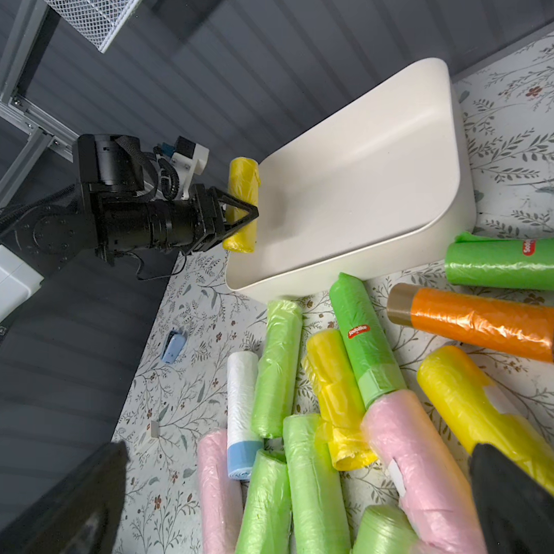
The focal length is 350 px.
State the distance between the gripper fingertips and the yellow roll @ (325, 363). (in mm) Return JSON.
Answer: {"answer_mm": 287}
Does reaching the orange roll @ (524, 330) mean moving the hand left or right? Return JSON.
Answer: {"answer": "right"}
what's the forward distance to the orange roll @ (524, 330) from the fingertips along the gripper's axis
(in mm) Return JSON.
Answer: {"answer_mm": 161}
